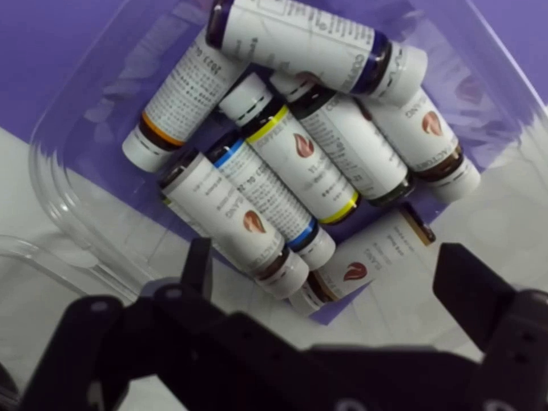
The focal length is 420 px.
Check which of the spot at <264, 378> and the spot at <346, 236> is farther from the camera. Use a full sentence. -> Of the spot at <264, 378> and the spot at <346, 236>, the one with the larger depth is the spot at <346, 236>.
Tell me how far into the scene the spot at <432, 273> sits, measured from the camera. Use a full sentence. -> By my estimate, the spot at <432, 273> is 23.9 centimeters from the camera.
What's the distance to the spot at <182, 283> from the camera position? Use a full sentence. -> The camera is separated from the spot at <182, 283> by 12.1 centimeters.
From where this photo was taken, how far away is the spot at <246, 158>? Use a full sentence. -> From the viewpoint of this photo, the spot at <246, 158> is 18.8 centimeters away.
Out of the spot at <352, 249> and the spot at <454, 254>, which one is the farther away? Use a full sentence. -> Of the spot at <352, 249> and the spot at <454, 254>, the one sitting further away is the spot at <352, 249>.
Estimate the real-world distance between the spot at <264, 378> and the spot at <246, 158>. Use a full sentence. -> As the crow flies, the spot at <264, 378> to the spot at <246, 158> is 12.2 centimeters.
